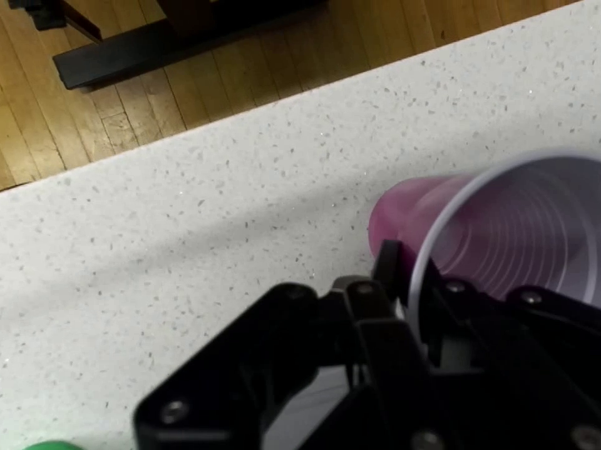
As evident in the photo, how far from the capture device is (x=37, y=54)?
104.3 centimetres

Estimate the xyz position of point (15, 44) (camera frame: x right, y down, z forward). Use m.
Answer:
(-0.635, -0.405, 1.036)

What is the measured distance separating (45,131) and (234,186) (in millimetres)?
999

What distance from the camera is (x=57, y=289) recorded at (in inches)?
10.42

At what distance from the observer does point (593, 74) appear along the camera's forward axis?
275 millimetres

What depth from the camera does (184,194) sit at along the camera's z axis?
26.3 centimetres

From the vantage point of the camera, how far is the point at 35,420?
0.276 meters

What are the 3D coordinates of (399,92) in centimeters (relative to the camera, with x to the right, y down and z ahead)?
(5.8, -7.8, 26.5)

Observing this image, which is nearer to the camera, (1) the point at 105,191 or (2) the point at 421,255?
(2) the point at 421,255

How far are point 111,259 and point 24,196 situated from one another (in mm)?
57

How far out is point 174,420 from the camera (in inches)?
3.27

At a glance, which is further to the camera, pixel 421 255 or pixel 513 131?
pixel 513 131

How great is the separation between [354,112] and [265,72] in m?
0.891

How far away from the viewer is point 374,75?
26.2 cm

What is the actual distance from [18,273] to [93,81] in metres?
0.863

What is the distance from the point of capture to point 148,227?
0.264 meters

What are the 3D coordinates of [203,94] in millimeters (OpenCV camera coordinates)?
(-231, -311, 1092)

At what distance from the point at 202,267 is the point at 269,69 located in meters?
0.915

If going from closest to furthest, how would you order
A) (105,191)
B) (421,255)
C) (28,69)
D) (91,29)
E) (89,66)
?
(421,255)
(105,191)
(91,29)
(89,66)
(28,69)

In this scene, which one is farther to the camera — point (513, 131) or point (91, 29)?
point (91, 29)

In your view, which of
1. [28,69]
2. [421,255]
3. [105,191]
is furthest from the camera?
[28,69]

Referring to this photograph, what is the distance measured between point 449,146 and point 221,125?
0.444 feet

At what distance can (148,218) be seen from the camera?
263 millimetres
